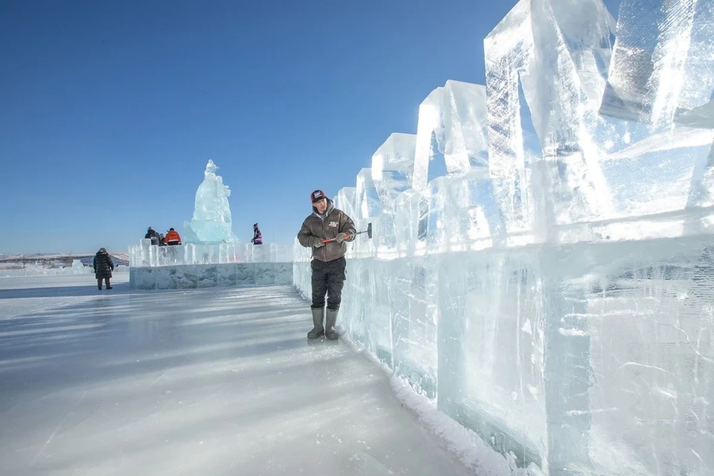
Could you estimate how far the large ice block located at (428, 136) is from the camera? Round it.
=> 3.8 metres
